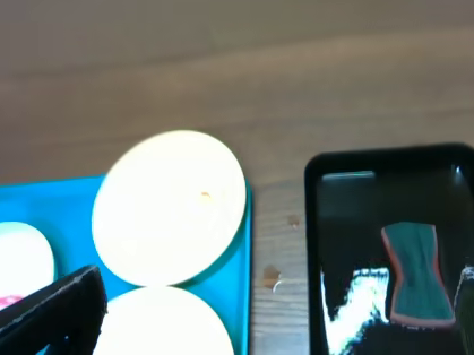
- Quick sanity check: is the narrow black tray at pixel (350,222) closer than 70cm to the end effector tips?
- yes
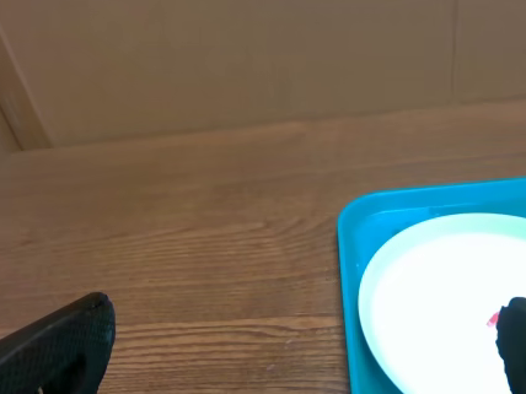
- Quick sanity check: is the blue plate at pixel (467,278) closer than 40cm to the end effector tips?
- yes
